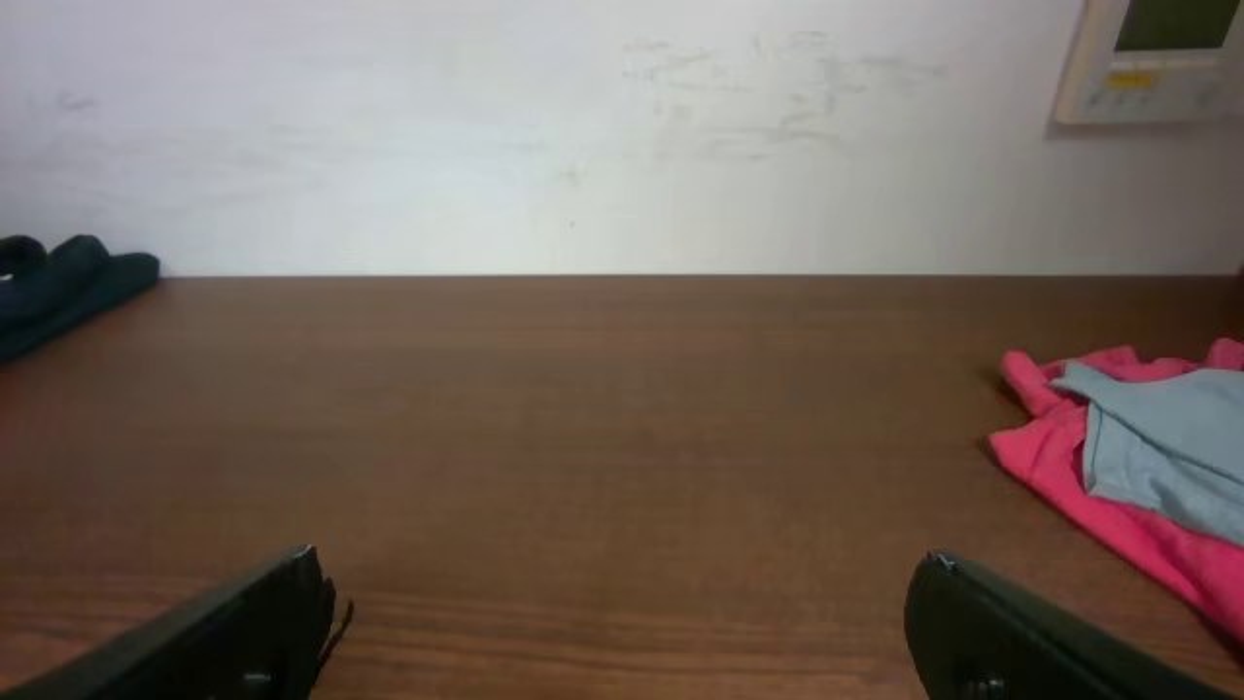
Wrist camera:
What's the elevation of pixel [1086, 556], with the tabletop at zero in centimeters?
0.0 cm.

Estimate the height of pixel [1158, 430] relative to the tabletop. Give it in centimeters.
1.9 cm.

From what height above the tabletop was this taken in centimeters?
24.9 cm.

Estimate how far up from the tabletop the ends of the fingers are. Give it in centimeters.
17.2 cm.

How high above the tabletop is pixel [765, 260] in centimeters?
1.5 cm.

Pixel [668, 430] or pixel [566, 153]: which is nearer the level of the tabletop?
Pixel [668, 430].

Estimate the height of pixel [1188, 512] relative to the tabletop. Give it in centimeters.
1.9 cm.

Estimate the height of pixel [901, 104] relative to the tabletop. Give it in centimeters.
15.6 cm.

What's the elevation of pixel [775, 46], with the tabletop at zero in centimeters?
20.3 cm.

